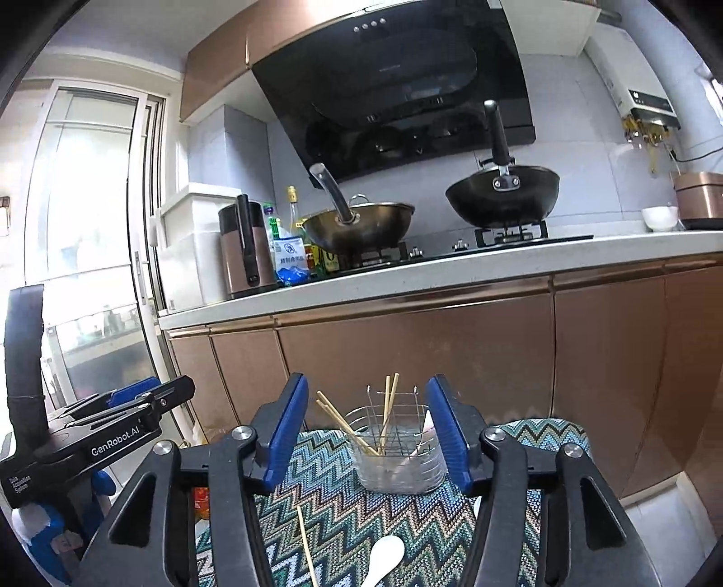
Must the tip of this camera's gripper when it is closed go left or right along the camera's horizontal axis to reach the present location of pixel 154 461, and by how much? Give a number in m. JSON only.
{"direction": "left", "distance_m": 0.069}

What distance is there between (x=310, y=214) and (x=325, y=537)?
115.1 centimetres

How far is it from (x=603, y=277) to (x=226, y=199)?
101.3 centimetres

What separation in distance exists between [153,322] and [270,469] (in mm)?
1173

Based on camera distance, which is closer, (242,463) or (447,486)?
(242,463)

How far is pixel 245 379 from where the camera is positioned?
680 mm

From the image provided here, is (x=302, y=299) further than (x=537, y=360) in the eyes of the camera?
Yes

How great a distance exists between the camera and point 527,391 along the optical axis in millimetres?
453

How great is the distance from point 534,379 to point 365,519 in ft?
1.255

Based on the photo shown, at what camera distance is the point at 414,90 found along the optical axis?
0.614 m

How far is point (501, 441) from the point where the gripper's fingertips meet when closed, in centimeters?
6.8

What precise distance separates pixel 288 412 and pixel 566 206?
1131 mm

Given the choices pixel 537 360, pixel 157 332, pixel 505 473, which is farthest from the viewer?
pixel 157 332

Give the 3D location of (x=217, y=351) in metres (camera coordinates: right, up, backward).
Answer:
(-0.427, -0.126, -0.699)

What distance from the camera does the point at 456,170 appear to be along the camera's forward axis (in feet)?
3.008

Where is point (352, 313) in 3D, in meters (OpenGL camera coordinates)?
(-0.029, -0.011, -0.531)

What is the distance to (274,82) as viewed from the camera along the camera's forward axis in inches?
27.26

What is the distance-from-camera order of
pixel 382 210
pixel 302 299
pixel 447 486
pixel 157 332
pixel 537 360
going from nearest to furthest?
pixel 447 486, pixel 537 360, pixel 302 299, pixel 382 210, pixel 157 332

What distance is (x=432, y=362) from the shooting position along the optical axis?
0.502m

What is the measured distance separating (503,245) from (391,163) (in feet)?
2.032

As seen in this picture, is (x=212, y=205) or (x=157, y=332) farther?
(x=157, y=332)

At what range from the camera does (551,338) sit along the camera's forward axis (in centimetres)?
41.9

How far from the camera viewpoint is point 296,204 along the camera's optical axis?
36.04 inches

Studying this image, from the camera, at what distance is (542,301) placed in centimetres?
41.3

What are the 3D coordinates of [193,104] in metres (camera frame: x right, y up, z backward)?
(-0.747, 0.868, -0.769)

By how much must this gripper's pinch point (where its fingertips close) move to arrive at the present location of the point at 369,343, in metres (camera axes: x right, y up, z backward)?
(0.003, -0.032, -0.405)

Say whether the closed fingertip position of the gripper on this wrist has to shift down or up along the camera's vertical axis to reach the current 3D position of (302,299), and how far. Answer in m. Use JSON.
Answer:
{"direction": "up", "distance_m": 0.054}
